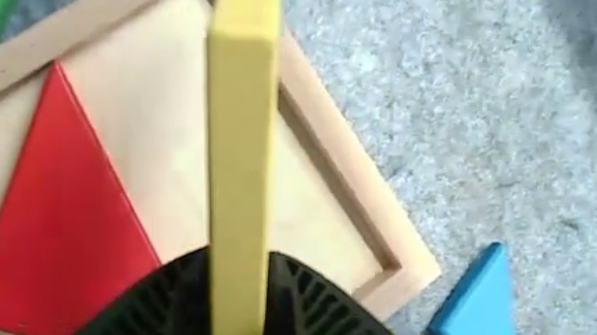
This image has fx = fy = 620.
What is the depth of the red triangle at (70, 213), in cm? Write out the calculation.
Real size ≈ 3.8 cm
Edges: (7, 190), (151, 243)
Size in the image = sqrt((151 - 7)^2 + (243 - 190)^2) = 153 px
Distance from the camera = focal length * real size / size in the image = 620 * 3.8 / 153 = 15.4 cm
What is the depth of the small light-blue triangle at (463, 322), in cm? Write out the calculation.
Real size ≈ 2.7 cm
Edges: (427, 326), (512, 317)
Size in the image = sqrt((512 - 427)^2 + (326 - 317)^2) = 85 px
Distance from the camera = focal length * real size / size in the image = 620 * 2.7 / 85 = 19.7 cm
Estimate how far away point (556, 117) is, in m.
0.210
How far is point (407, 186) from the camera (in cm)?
19.5
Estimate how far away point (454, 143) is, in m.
0.200
